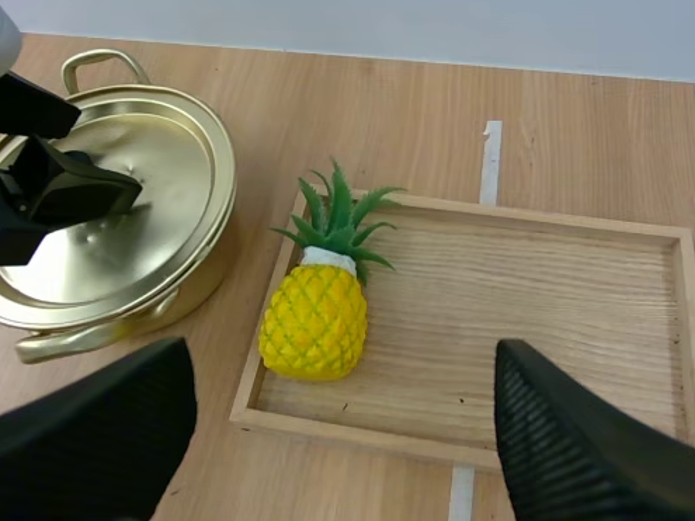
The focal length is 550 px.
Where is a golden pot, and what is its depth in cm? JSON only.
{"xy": [107, 280], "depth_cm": 29.6}
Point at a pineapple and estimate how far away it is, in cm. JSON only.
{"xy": [315, 316], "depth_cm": 28.5}
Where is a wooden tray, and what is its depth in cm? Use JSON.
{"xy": [600, 294], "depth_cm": 34.4}
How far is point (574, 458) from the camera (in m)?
0.074
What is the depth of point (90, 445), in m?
0.080
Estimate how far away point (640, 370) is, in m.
0.319
